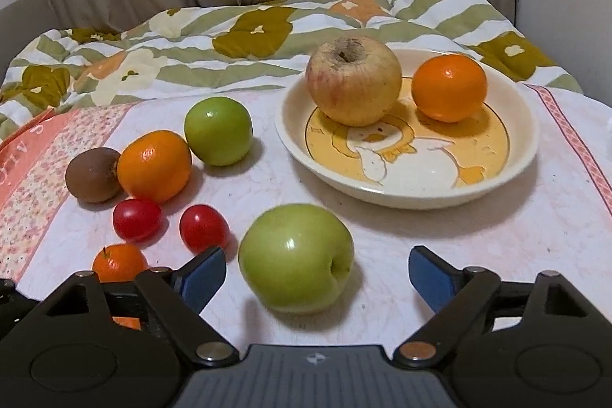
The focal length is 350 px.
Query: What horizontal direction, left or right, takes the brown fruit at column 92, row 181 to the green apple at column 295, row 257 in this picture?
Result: Right
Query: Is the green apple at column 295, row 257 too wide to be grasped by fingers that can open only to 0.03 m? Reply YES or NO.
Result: YES
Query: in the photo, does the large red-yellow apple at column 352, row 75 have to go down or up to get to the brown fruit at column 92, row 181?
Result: Down
